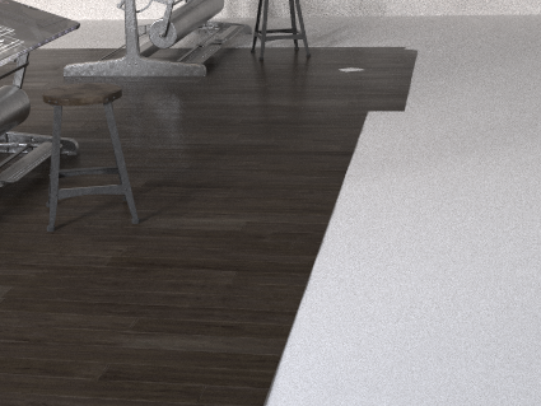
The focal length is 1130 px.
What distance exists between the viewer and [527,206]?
4.56 meters

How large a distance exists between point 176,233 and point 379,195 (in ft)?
3.07

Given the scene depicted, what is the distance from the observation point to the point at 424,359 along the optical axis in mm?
3237

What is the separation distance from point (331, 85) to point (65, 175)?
2.64m

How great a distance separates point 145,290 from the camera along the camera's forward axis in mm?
3781

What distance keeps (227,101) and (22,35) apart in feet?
6.02

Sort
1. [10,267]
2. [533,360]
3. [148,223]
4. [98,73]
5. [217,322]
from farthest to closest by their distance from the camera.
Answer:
[98,73], [148,223], [10,267], [217,322], [533,360]

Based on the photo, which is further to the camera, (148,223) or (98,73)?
(98,73)

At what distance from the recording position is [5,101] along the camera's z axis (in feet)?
17.0

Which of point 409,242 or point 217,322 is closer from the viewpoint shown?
point 217,322

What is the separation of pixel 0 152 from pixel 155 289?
214 centimetres

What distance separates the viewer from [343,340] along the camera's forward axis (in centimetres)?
337

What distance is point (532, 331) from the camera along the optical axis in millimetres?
3407

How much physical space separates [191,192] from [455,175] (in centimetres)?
117

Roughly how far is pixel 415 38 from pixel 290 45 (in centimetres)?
94

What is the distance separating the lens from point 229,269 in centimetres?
396

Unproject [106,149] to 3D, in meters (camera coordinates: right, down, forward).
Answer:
(-0.82, -0.27, 5.61)

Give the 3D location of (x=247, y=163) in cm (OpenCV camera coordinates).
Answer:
(-11, -18, 529)

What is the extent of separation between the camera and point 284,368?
320 centimetres

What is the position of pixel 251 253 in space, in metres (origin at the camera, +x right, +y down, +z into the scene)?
(-0.07, 0.19, 4.10)

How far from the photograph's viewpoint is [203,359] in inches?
128

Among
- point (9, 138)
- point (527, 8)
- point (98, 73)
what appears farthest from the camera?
point (527, 8)

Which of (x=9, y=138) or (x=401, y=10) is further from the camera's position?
(x=401, y=10)
